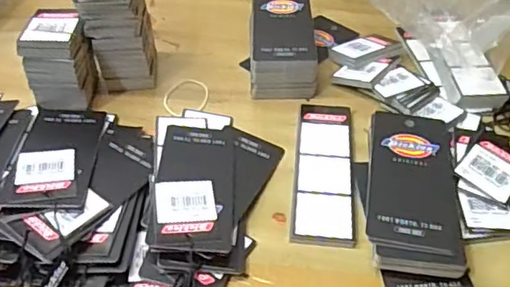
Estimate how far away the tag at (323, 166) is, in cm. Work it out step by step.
Edge pixels: (331, 106), (322, 244)
True size ≈ 9.5 cm
Size in the image = √((331 − 322)² + (244 − 106)²) = 138 px
Focal length ≈ 560 px
Depth = focal length × true size ÷ size in the image = 560 × 9.5 ÷ 138 = 38.6 cm
